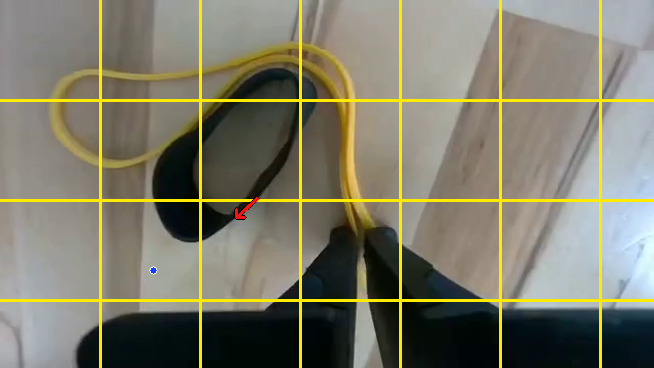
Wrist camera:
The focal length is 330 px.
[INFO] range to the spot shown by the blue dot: 11 centimetres.
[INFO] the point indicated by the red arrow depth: 10 centimetres.
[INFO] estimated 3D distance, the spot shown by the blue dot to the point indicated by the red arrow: 4 centimetres.
